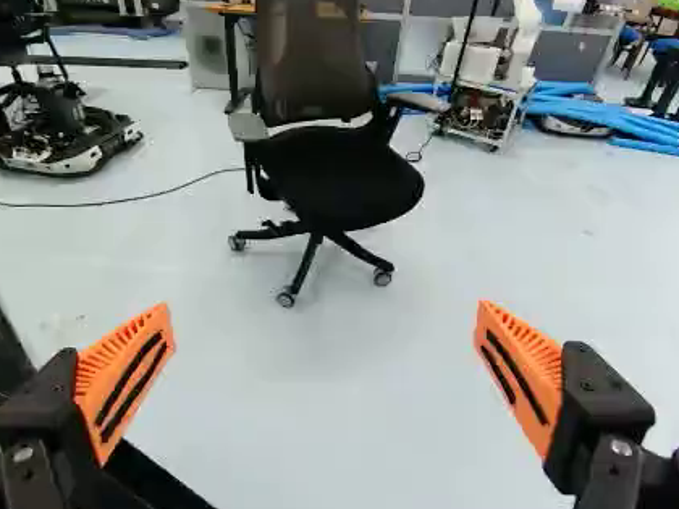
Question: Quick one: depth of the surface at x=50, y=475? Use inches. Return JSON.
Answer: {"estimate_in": 3.9}

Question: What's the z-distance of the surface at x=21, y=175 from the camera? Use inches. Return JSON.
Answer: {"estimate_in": 75.6}

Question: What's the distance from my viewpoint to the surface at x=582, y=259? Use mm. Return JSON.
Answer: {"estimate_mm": 1784}

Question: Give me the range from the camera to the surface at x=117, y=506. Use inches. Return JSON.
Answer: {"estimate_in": 7.9}

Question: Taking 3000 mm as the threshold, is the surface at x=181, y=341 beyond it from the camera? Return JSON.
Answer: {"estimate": false}

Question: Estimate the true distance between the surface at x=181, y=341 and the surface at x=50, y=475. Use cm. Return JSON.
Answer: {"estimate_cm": 124.3}

